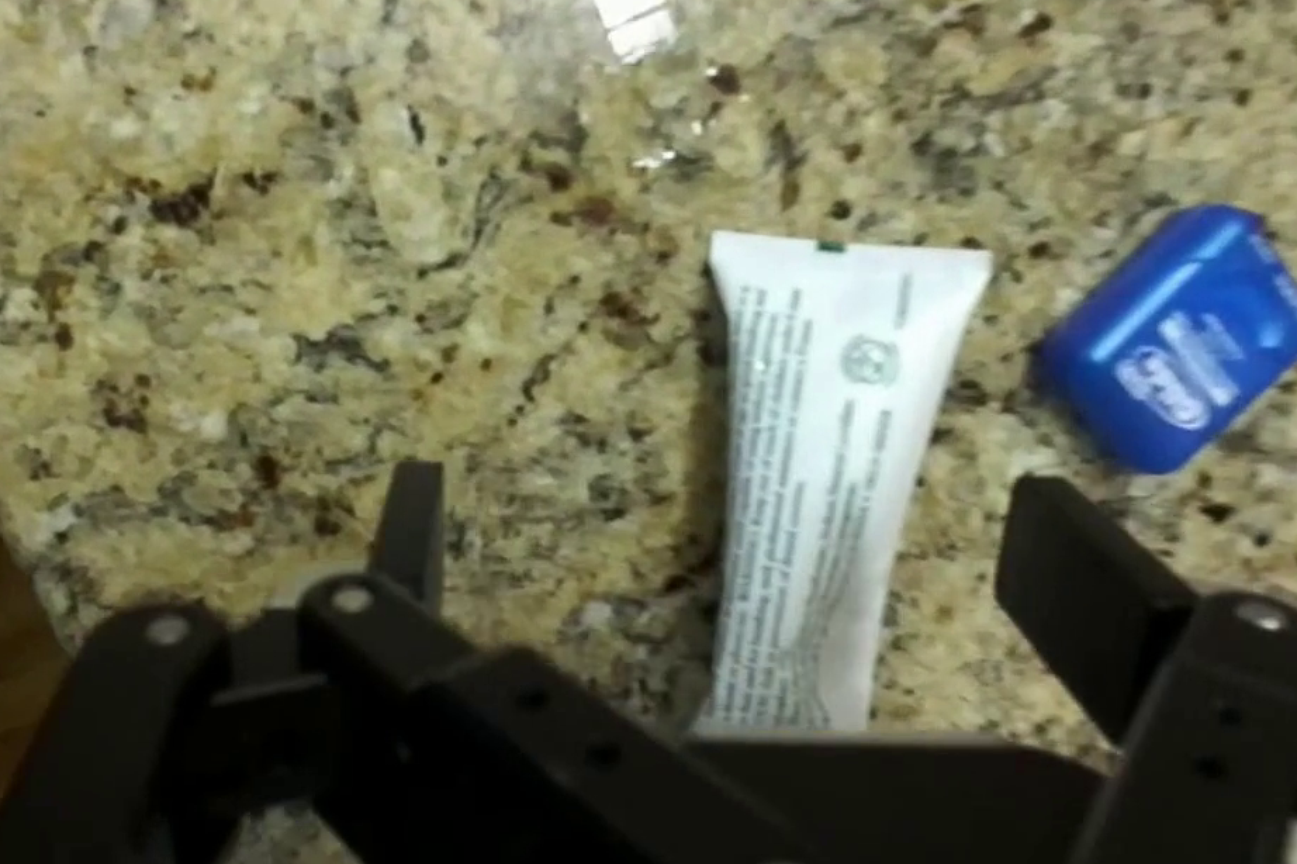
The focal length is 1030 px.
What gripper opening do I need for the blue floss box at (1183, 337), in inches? 2.1 in.
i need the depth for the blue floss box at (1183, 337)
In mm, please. 221 mm.
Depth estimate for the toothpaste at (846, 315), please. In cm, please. 20.1 cm.
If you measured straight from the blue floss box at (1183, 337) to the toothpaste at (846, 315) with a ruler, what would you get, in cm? 8.1 cm.
